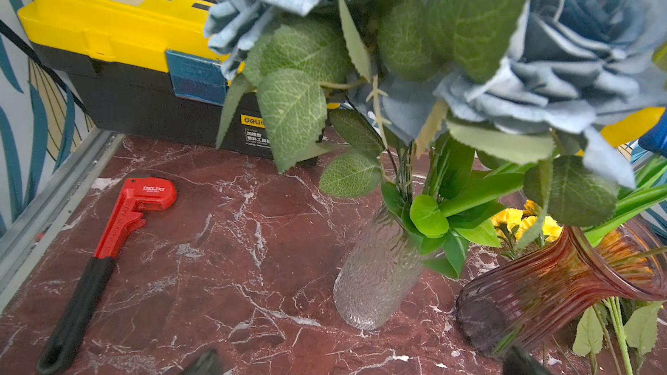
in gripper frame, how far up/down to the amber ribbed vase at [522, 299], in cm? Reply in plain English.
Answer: Shift 15.5cm down.
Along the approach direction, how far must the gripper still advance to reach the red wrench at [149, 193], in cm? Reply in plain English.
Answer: 26.9cm from the fingertips.
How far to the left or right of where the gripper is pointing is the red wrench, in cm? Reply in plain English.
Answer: 27.5cm left, roughly.
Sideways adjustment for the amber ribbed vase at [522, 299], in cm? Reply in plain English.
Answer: 18.2cm right, approximately.
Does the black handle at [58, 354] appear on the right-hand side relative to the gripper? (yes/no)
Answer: No
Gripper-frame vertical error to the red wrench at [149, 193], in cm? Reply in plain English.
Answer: The TCP, moving up or down in the end effector's frame to center on the red wrench at [149, 193], needs to go 7.5cm down.
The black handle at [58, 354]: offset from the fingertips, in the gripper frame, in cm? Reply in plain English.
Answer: Move the gripper 28.3cm left, 15.4cm down and 11.3cm forward.
